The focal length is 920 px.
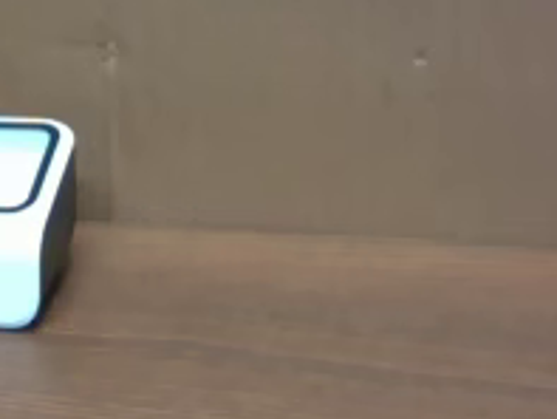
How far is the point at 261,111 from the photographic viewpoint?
63.4cm

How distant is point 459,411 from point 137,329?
172 millimetres

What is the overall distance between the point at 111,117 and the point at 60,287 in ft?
0.45

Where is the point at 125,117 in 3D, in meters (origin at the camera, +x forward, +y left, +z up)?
(0.640, 0.106, 0.064)

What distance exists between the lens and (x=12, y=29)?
621mm

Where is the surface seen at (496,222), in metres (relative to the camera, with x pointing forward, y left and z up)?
(0.652, -0.133, -0.009)

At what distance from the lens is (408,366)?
1.649 feet

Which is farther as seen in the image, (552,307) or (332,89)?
(332,89)

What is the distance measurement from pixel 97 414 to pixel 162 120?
10.10 inches

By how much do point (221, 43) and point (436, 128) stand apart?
146mm

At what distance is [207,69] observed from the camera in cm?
62.5

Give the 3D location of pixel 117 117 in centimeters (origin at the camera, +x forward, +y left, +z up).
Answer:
(64.0, 11.2, 6.5)

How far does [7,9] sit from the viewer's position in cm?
61.6

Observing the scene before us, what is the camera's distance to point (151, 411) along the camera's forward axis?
44.7 cm

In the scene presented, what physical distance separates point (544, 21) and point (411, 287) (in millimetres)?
174

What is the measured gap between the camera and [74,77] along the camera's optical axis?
63.2 cm

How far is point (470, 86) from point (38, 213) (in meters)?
0.28

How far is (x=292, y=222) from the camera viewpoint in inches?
26.00

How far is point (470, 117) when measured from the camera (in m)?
0.63
